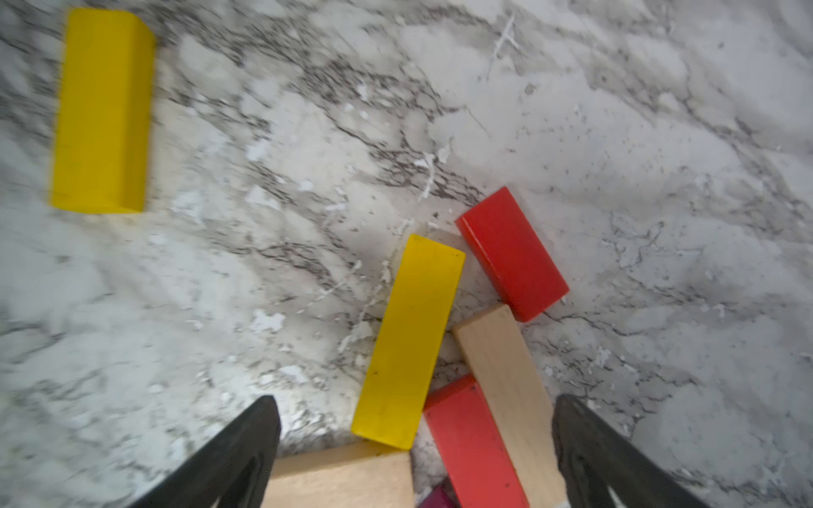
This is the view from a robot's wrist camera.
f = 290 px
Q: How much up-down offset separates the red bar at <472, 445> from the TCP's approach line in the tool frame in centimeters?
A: down by 4.8cm
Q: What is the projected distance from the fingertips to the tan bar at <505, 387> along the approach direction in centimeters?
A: ~3.4cm
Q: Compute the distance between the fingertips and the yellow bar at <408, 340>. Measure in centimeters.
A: ~4.3cm
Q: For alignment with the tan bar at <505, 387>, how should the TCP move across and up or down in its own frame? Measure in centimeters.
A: right by 4.6cm / down by 2.9cm
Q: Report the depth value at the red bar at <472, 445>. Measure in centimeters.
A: ~13.5cm
